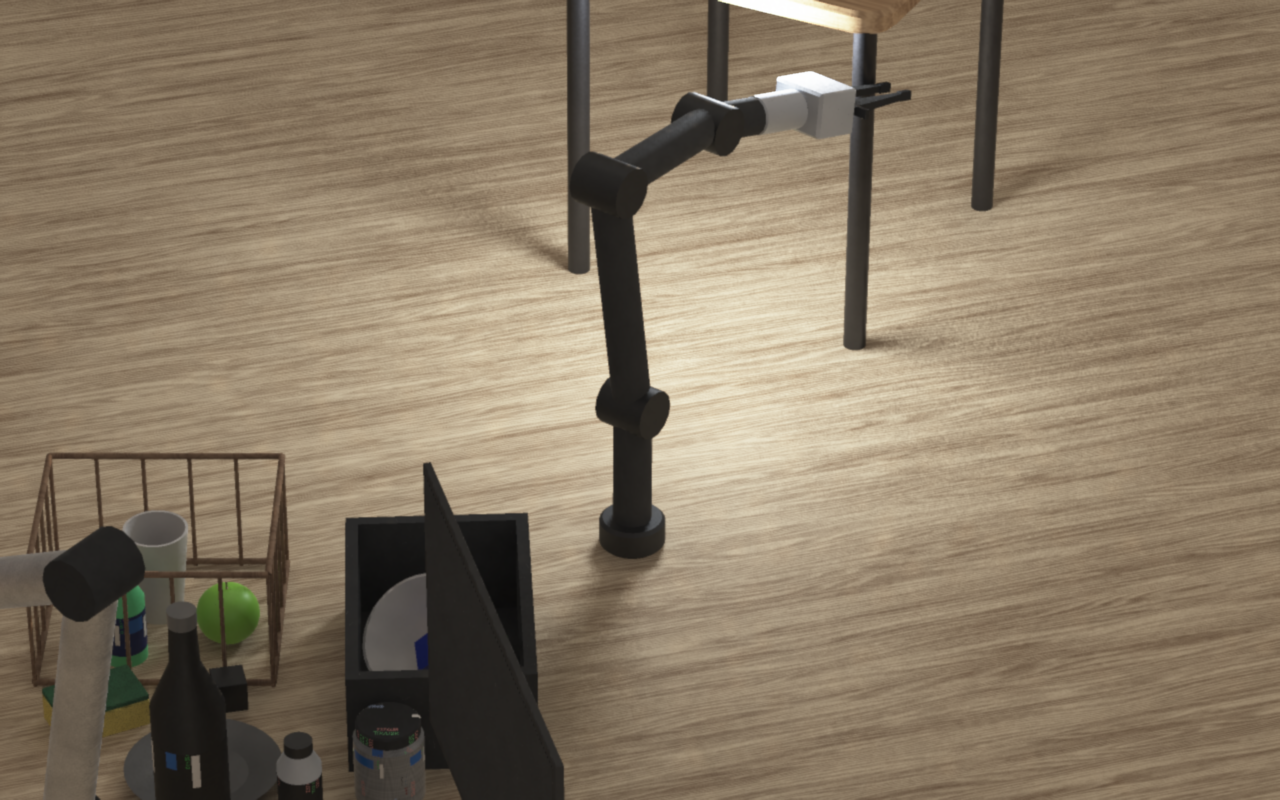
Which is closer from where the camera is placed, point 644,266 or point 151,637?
point 151,637

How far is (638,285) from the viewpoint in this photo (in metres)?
4.80

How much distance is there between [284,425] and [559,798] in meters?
1.37

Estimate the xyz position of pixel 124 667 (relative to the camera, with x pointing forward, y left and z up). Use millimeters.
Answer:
(4738, 552, -287)

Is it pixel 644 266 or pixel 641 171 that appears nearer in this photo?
pixel 641 171

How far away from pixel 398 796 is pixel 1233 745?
88.9 cm

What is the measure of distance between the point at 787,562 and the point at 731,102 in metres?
0.52

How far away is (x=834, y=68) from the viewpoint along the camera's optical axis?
5966mm

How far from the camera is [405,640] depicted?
4.78 m

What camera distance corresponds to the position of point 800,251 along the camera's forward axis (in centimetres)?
555.7

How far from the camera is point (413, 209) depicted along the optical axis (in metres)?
5.64

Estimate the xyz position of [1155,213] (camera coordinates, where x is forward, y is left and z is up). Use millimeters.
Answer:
(5641, -658, 238)

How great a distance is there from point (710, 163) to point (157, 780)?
5.140 feet

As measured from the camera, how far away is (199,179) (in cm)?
570.4

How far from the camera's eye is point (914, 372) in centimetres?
531.8

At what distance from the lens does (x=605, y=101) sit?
5.88 metres
